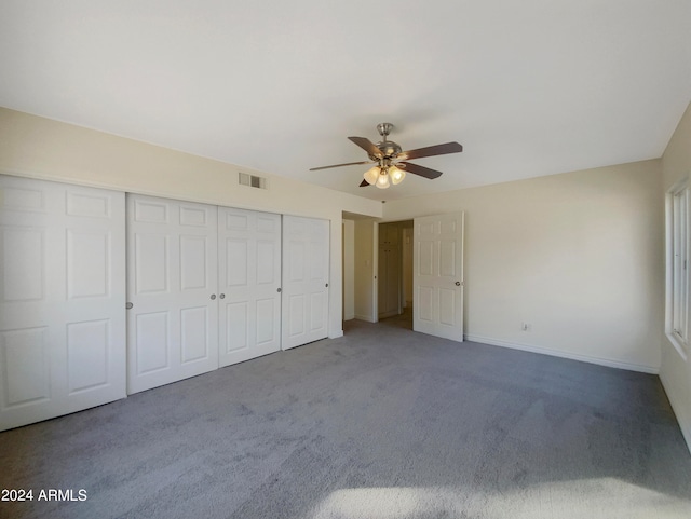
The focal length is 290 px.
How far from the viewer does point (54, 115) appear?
92.1 inches

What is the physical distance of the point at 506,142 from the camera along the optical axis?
288cm

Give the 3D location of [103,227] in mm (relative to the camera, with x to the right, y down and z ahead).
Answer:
(-2166, -289, 2625)

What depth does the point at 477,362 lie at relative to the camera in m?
3.70

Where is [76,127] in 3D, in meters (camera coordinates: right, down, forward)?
(-2.28, -1.12, 2.49)

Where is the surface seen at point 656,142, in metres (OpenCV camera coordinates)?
(3.04, -1.14, 2.87)

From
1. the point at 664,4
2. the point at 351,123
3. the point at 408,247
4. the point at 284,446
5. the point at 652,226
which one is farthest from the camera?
the point at 408,247

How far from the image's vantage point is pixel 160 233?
9.84 feet

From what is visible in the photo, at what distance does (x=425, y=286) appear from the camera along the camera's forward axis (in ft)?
16.6

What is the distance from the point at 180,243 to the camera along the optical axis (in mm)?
3148

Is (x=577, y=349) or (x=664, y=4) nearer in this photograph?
(x=664, y=4)

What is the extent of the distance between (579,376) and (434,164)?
2892mm

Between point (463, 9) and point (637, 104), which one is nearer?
point (463, 9)

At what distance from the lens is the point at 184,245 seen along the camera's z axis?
3.18 meters

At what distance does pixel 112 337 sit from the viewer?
8.81 feet

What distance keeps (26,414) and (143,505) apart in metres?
1.60

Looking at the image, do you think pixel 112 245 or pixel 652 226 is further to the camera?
pixel 652 226

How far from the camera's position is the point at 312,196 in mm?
4398

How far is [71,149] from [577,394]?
5.07 metres

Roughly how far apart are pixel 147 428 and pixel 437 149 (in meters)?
3.08

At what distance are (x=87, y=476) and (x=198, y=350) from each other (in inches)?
61.0

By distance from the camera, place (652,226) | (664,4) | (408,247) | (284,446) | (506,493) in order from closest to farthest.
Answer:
(664,4)
(506,493)
(284,446)
(652,226)
(408,247)

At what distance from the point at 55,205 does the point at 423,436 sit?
344 cm
